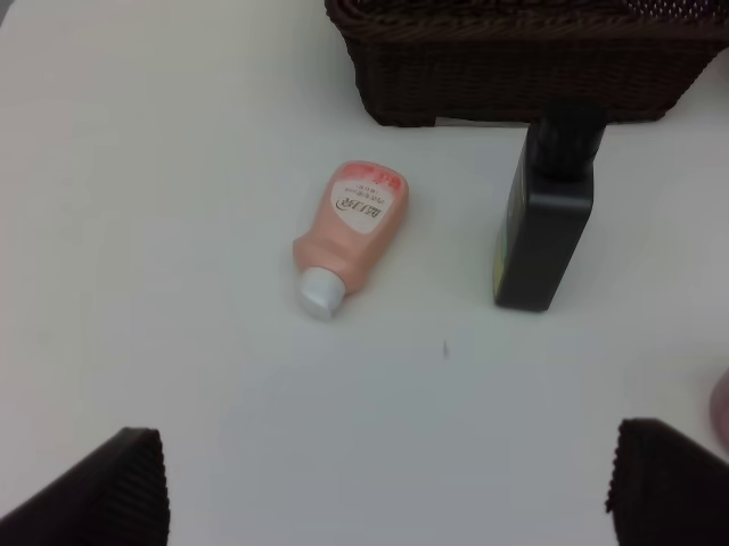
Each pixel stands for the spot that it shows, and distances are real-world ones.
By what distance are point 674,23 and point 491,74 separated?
0.389 ft

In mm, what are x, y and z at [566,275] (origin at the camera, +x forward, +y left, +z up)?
(452, -128, 2)

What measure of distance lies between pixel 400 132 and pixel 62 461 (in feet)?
1.047

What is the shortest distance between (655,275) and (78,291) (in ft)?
1.206

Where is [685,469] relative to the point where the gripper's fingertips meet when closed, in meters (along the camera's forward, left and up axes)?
(-0.025, -0.041, 0.003)

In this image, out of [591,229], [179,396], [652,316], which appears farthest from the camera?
[591,229]

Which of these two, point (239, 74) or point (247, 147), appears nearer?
point (247, 147)

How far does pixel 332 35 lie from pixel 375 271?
24.6cm

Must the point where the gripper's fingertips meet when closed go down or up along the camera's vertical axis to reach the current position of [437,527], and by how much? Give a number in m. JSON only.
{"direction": "down", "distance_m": 0.098}

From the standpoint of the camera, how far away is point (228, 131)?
51.7 cm

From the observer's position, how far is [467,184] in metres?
0.496

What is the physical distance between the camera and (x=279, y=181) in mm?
491

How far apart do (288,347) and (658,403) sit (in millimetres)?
218

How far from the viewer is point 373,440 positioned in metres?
0.382

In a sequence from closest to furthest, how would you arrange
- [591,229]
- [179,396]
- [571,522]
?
[571,522], [179,396], [591,229]

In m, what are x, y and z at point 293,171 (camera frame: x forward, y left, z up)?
(0.497, 0.055, 0.077)

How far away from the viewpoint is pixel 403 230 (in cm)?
46.9

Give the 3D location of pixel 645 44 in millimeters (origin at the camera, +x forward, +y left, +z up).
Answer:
(463, -183, 155)

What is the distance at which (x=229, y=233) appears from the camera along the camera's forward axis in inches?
18.21

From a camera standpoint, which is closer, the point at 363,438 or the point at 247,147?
the point at 363,438

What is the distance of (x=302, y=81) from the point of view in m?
0.553

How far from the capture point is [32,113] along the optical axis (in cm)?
52.1

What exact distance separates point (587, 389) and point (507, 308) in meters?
0.068

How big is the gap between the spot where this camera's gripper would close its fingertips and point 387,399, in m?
0.276

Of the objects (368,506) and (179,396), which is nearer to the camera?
(368,506)

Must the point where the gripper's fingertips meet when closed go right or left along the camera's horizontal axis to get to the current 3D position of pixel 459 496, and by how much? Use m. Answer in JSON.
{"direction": "right", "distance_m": 0.044}

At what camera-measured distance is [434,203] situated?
0.485 meters
